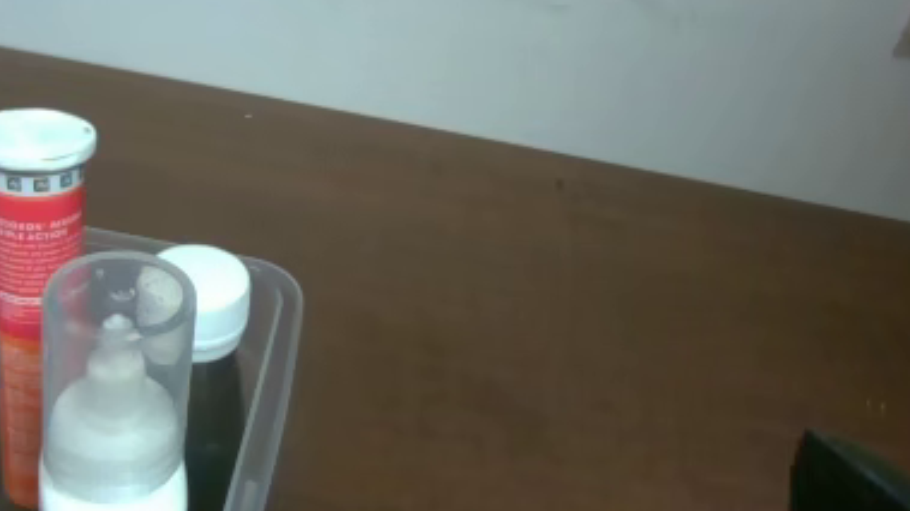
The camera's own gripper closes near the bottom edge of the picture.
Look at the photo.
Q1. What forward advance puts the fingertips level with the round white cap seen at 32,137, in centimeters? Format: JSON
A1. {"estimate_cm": 13.3}

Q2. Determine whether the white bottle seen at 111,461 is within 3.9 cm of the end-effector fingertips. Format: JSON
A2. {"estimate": false}

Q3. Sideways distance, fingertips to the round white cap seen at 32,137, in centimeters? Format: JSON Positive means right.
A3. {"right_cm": -9.0}

